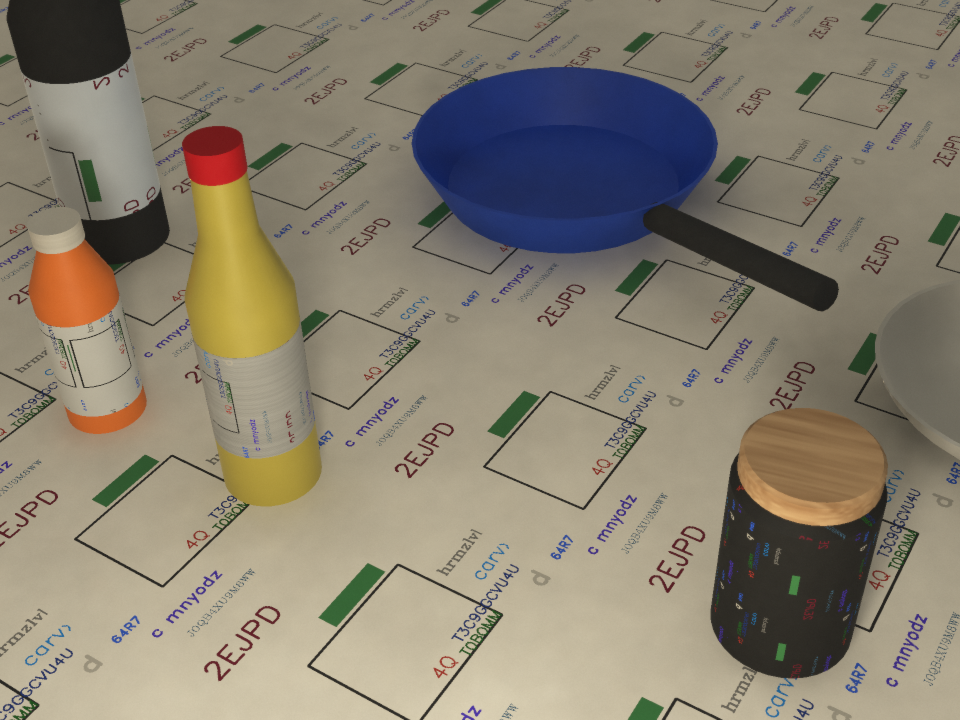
Is the jar at (797, 541) farther from the camera than the bottle at (247, 332)?
[A] Yes
[B] No
Answer: B
Is the pan at (587, 169) farther from the camera than the spot at (887, 318)?
[A] No
[B] Yes
Answer: B
Is the spot at (344, 143) farther from the camera than the spot at (698, 179)?
[A] No
[B] Yes
Answer: B
Is the spot at (518, 228) farther from the camera than the spot at (227, 134)?
[A] No
[B] Yes
Answer: B
Is the spot at (485, 429) farther from the camera than the spot at (683, 594)?
[A] Yes
[B] No
Answer: A
How far apart are the spot at (344, 143) and the pan at (587, 169) in real space, point to point?
[A] 0.150 metres
[B] 0.213 metres
[C] 0.075 metres
[D] 0.106 metres
Answer: B
